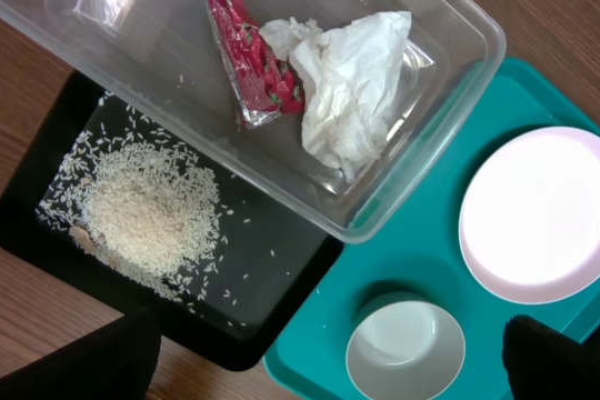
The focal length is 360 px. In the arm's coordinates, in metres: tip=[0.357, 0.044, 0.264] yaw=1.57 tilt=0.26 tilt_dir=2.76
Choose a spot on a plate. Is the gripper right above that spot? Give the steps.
Plate: pixel (546, 213)
Where the gripper would land: (305, 178)
Offset right in the image ≈ 0.256 m
Offset up in the image ≈ -0.038 m
Image right, in the arm's axes = (cos(yaw), sin(yaw)) = (cos(1.57), sin(1.57)) = (0.001, 1.000)
Image up, in the arm's axes = (-sin(yaw), cos(yaw)) = (-1.000, 0.001)
Move = offset right · image right + offset up · image up = 0.256 · (0.001, 1.000) + (-0.038) · (-1.000, 0.001) = (0.038, 0.256) m
New position = tip + move = (0.357, 0.044) + (0.038, 0.256) = (0.395, 0.300) m
Length of the move = √(0.038² + 0.256²) = 0.259 m
Lined up (within 0.02 m)? 0.259 ≥ 0.02, so no
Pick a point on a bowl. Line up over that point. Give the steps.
Bowl: pixel (405, 350)
Where the gripper would land: (305, 178)
Offset right in the image ≈ 0.111 m
Offset up in the image ≈ -0.198 m
Image right, in the arm's axes = (cos(yaw), sin(yaw)) = (cos(1.57), sin(1.57)) = (0.001, 1.000)
Image up, in the arm's axes = (-sin(yaw), cos(yaw)) = (-1.000, 0.001)
Move = offset right · image right + offset up · image up = 0.111 · (0.001, 1.000) + (-0.198) · (-1.000, 0.001) = (0.198, 0.111) m
New position = tip + move = (0.357, 0.044) + (0.198, 0.111) = (0.555, 0.155) m
Length of the move = √(0.198² + 0.111²) = 0.227 m
Already lined up (within 0.02 m)? 0.227 ≥ 0.02, so no
